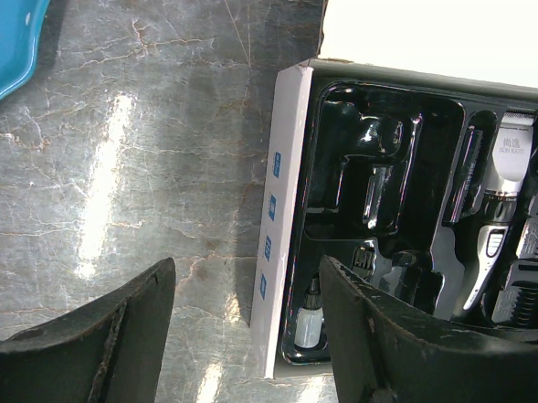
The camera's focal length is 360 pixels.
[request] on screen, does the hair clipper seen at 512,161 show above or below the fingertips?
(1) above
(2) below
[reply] (1) above
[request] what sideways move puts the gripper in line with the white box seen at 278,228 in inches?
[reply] 0.7 in right
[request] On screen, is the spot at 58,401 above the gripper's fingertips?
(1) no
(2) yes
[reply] (1) no
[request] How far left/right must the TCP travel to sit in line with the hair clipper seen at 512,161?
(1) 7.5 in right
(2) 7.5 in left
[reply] (1) 7.5 in right
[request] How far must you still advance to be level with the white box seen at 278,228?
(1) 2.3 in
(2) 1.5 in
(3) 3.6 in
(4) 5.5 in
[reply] (1) 2.3 in
